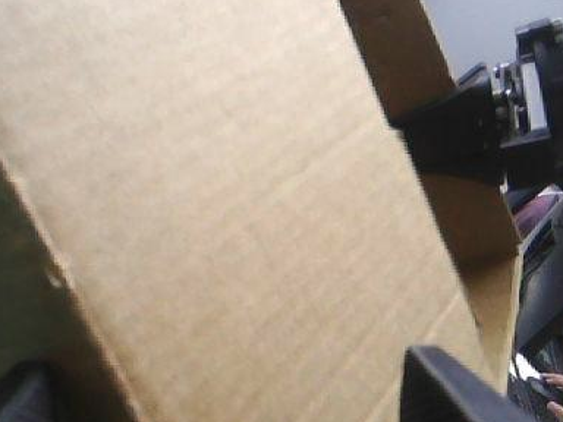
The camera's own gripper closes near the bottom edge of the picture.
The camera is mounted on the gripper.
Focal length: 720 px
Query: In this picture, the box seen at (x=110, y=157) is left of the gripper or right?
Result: Left.
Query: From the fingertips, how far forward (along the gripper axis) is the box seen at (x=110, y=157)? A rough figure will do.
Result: 2 centimeters.
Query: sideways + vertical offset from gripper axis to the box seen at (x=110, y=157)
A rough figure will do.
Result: Left: 2 centimeters, then up: 4 centimeters.
